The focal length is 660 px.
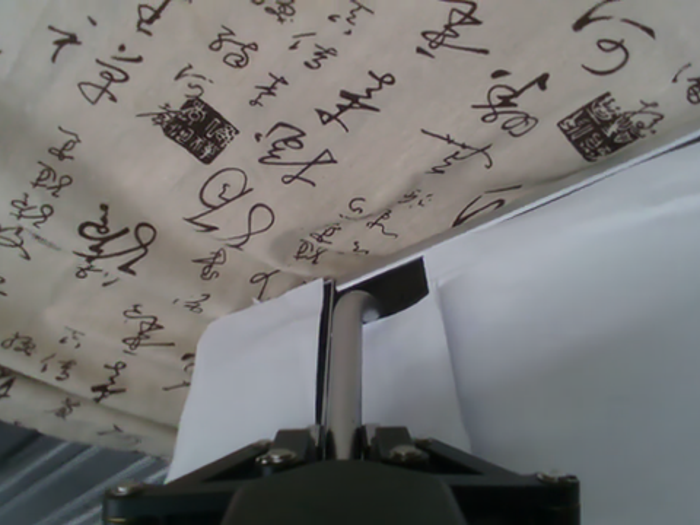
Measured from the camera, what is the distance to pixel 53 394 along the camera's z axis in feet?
1.453

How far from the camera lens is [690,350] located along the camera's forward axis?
0.229 meters

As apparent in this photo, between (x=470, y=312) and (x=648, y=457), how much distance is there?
3.77 inches

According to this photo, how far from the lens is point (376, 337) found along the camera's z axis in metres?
0.312

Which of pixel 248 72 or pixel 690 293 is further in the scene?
pixel 248 72

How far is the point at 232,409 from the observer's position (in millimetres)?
329

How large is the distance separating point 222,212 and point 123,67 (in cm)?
8.8

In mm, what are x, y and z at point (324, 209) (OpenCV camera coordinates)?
(-14, -29, 358)

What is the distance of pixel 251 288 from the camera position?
0.394 metres

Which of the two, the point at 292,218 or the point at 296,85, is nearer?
the point at 296,85

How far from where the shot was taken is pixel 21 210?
34.2cm

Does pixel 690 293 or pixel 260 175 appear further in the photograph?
pixel 260 175

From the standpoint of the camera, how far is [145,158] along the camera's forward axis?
34.8 cm

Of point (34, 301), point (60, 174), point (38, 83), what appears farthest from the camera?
point (34, 301)

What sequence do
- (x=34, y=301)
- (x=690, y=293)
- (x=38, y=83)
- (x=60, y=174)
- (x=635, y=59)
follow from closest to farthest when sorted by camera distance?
1. (x=690, y=293)
2. (x=635, y=59)
3. (x=38, y=83)
4. (x=60, y=174)
5. (x=34, y=301)

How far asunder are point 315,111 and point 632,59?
14.9 cm

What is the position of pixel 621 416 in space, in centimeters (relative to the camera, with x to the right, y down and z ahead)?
(9.4, 5.3, 22.8)

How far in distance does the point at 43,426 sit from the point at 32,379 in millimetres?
47

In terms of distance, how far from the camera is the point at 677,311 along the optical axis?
240 millimetres

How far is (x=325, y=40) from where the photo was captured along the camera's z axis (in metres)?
0.304

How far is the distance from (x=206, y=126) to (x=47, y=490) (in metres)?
0.411

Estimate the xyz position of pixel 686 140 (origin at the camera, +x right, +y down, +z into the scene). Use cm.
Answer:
(14.9, -5.4, 29.1)

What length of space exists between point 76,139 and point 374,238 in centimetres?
16.6
